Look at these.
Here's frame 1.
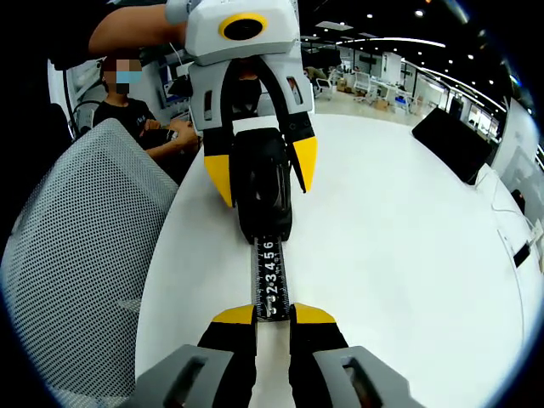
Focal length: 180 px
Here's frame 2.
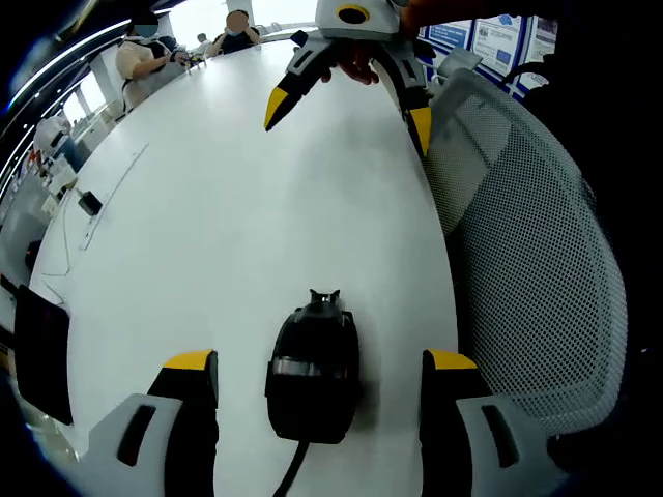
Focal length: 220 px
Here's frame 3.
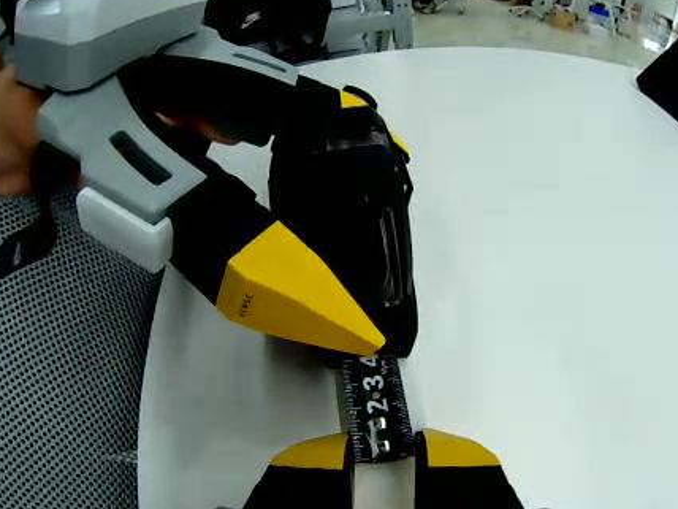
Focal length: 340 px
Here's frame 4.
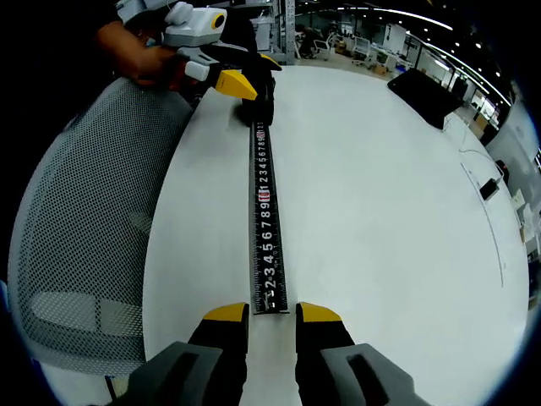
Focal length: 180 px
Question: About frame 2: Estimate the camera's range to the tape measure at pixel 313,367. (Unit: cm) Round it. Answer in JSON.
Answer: {"value_cm": 8}

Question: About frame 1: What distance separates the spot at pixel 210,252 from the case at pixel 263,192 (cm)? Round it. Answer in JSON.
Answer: {"value_cm": 8}

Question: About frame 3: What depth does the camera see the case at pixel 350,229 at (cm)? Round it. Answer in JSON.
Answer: {"value_cm": 11}

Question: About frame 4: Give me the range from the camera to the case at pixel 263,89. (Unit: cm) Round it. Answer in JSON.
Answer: {"value_cm": 21}

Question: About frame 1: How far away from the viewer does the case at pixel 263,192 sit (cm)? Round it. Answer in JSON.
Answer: {"value_cm": 13}

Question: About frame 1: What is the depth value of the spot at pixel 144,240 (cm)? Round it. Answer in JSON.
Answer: {"value_cm": 19}

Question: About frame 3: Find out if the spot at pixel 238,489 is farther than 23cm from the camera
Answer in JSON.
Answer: {"value": false}

